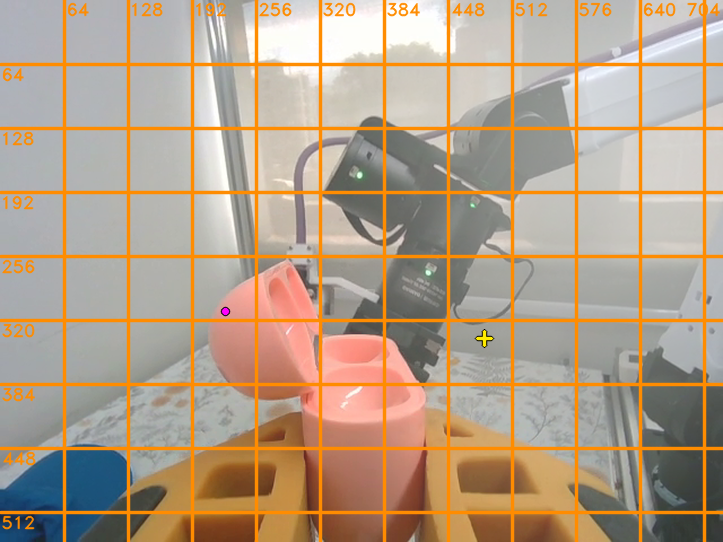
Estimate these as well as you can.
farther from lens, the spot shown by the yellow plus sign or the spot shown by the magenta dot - the spot shown by the yellow plus sign
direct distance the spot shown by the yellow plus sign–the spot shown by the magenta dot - 86 cm
